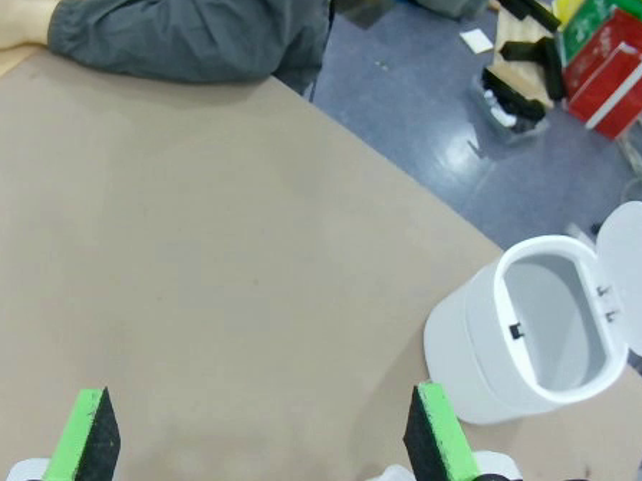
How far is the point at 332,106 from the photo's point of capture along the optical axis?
1718mm

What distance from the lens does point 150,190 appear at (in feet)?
1.602

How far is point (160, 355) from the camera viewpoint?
42.7 cm

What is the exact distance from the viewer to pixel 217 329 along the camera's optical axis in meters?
0.447

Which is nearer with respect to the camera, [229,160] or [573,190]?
[229,160]

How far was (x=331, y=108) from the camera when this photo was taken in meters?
1.712

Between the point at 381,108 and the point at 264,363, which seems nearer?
the point at 264,363

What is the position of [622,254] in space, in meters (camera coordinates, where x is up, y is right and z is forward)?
(-0.010, 0.235, 0.359)

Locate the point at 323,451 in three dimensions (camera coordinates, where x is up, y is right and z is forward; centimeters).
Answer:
(-18.1, 0.5, 42.4)

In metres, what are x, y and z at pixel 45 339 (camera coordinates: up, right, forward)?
(-0.087, -0.241, 0.407)

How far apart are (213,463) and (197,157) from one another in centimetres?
29.6

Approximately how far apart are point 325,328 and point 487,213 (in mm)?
1343

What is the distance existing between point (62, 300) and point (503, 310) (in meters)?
0.370

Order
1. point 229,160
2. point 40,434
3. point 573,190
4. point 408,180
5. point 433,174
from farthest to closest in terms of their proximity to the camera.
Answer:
point 573,190 > point 433,174 > point 408,180 > point 229,160 > point 40,434

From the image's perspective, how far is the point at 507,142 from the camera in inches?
72.27

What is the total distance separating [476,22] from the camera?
2110 mm

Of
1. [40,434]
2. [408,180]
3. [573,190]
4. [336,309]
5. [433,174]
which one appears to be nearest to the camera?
[40,434]

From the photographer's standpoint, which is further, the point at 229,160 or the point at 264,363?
the point at 229,160

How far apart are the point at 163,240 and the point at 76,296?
9.6 centimetres

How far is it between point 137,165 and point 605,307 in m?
0.455

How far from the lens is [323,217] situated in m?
0.517

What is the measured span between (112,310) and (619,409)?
0.542 metres

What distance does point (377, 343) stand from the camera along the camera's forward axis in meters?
0.474
